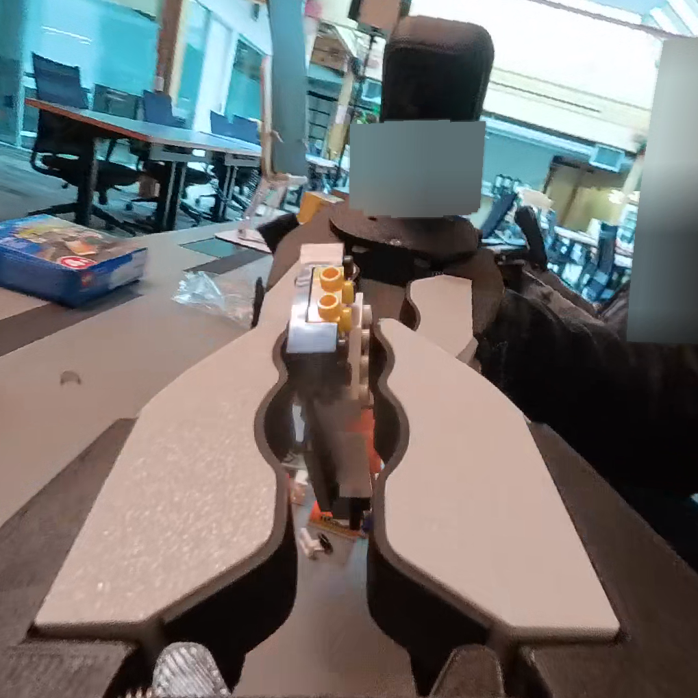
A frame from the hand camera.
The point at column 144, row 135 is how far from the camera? 2.983 m
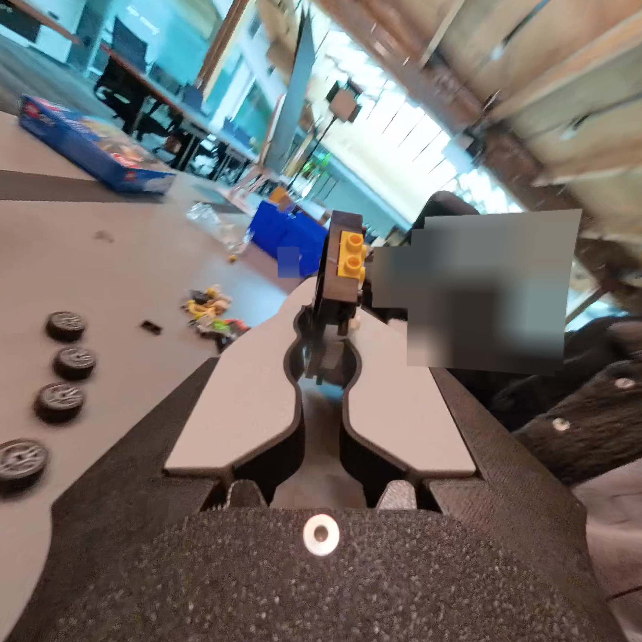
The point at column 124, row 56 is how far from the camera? 2.834 m
